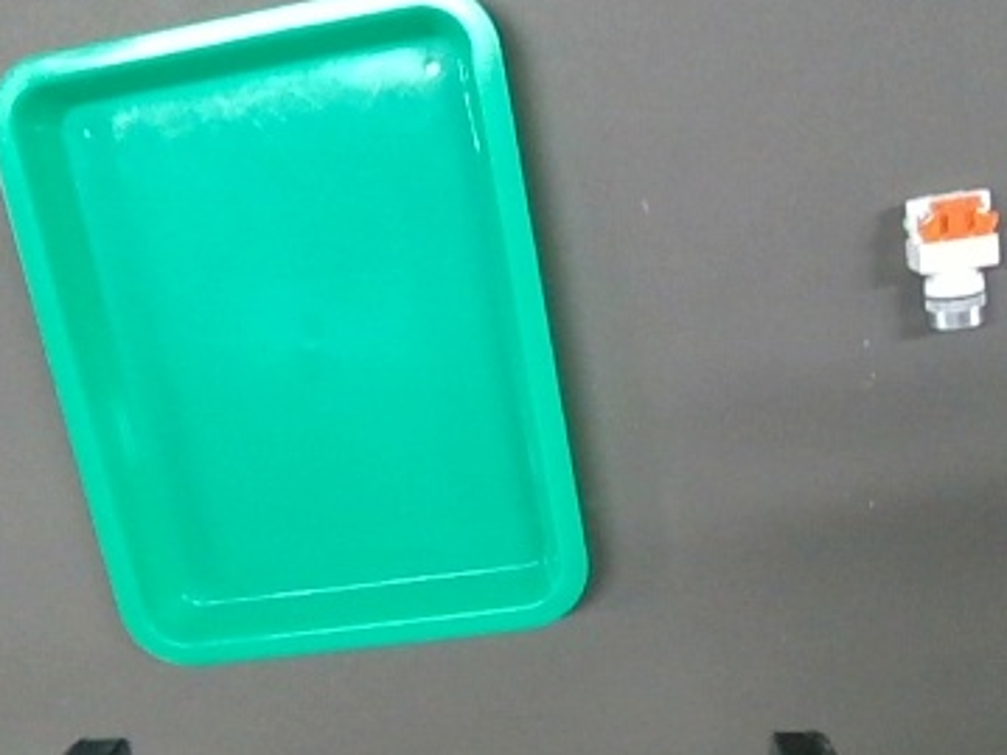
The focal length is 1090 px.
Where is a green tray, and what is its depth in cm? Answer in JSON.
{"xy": [270, 209], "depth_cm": 56.4}
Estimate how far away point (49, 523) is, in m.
0.624
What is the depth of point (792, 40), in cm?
51.9
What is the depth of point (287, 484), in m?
0.601
